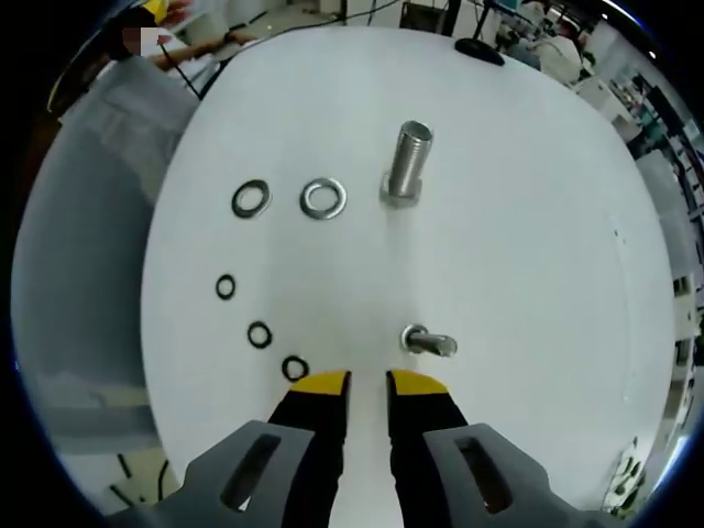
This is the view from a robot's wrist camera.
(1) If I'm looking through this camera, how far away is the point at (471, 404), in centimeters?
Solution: 13.5 centimeters
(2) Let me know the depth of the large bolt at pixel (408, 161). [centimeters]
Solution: 12.4 centimeters
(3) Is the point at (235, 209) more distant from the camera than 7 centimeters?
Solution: yes
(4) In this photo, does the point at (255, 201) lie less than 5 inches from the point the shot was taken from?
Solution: no
